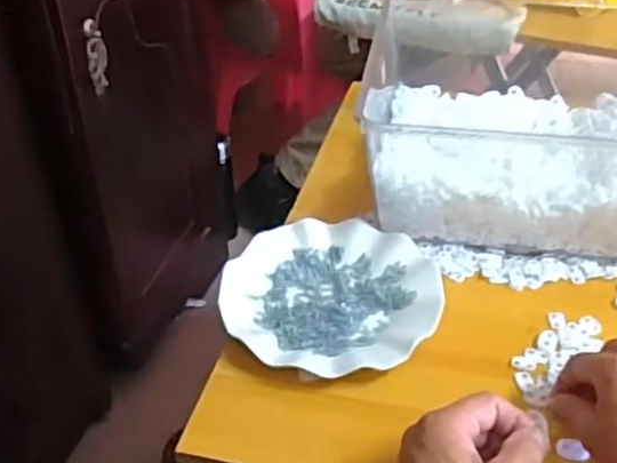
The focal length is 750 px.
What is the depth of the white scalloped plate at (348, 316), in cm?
64.1
